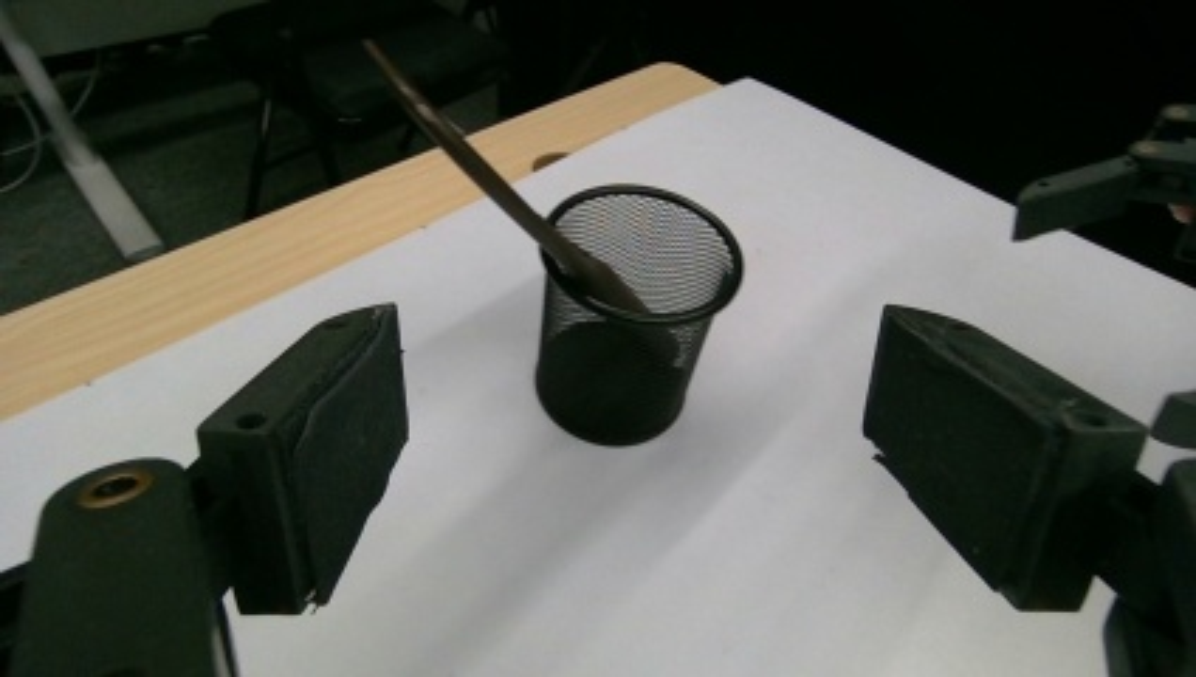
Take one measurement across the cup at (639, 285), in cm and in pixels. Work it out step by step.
True size ≈ 12.7 cm
Edge pixels: (632, 443), (645, 186)
Apparent size = √((645 - 632)² + (443 - 186)²) = 257 px
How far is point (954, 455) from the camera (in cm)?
8.3
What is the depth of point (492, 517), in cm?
28.1
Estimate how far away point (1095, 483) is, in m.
0.068
